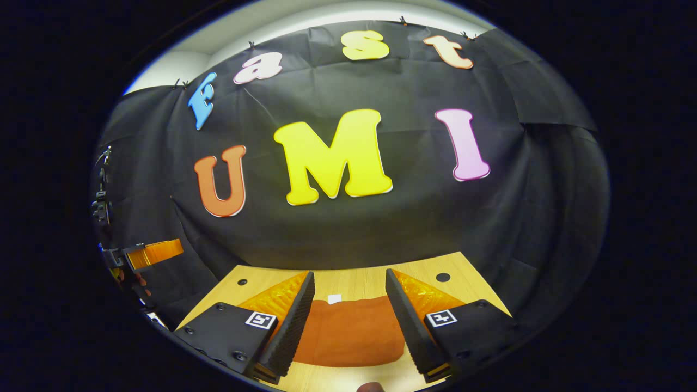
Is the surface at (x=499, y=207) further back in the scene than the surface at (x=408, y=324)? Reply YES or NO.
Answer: YES.
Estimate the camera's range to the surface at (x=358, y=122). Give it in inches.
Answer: 20.7
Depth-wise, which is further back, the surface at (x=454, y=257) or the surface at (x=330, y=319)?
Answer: surface at (x=454, y=257)
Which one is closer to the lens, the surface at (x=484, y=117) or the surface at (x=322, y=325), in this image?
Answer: surface at (x=322, y=325)
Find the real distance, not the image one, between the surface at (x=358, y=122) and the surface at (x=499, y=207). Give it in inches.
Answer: 28.1
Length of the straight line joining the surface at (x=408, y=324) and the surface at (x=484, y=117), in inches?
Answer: 32.2
